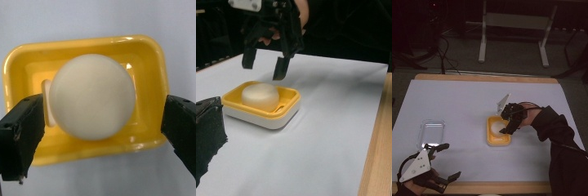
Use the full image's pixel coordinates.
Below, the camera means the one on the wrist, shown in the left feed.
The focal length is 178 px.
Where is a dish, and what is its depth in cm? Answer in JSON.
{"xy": [19, 61], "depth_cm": 14.3}
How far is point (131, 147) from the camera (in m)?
0.137
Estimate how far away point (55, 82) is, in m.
0.128
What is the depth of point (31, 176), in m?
0.164
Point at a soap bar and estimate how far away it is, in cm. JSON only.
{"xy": [92, 96], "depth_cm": 12.6}
